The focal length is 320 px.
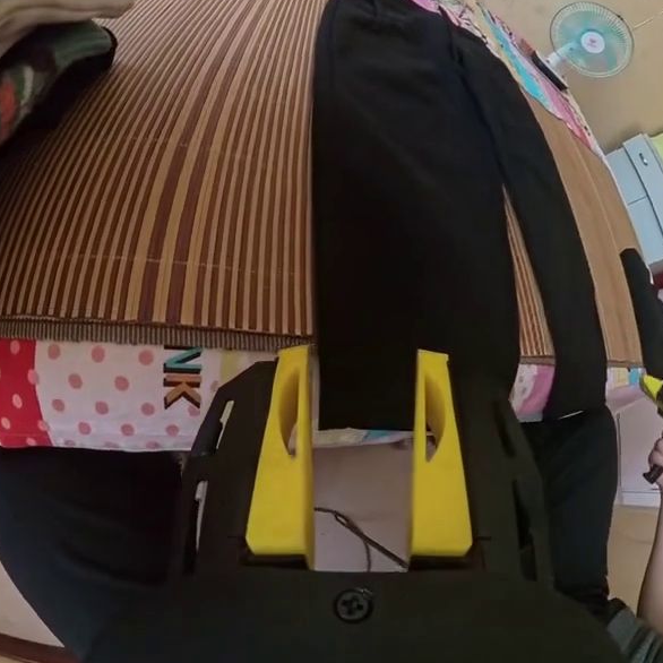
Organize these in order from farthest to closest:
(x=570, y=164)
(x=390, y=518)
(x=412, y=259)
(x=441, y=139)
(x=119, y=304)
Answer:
(x=390, y=518)
(x=570, y=164)
(x=441, y=139)
(x=412, y=259)
(x=119, y=304)

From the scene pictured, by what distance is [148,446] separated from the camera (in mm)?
277

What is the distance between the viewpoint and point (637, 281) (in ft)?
2.88

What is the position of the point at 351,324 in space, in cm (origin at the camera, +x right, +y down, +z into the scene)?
(2.1, -0.8, 33.5)

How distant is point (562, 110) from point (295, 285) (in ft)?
6.03

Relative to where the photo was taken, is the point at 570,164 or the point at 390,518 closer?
the point at 570,164

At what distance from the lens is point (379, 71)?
1.614 feet

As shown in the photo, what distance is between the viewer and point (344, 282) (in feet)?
1.13

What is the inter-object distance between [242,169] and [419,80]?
48.7cm

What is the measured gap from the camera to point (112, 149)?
0.892 ft

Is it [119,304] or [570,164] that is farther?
[570,164]

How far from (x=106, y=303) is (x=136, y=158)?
163 millimetres

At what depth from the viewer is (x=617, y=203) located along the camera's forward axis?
1.09 metres

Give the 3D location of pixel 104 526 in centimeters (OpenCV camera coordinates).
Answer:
(-21.2, 16.8, 21.4)

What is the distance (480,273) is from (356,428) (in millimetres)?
301

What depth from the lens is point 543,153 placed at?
0.72m

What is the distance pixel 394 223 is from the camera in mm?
399

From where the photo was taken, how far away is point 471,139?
22.05 inches

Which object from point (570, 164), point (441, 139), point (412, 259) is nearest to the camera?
point (412, 259)

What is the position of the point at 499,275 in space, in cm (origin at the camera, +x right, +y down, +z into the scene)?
(27.0, -9.6, 46.9)

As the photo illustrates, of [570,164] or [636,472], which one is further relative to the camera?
[636,472]

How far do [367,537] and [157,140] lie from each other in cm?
136.8

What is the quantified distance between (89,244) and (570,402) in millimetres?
833
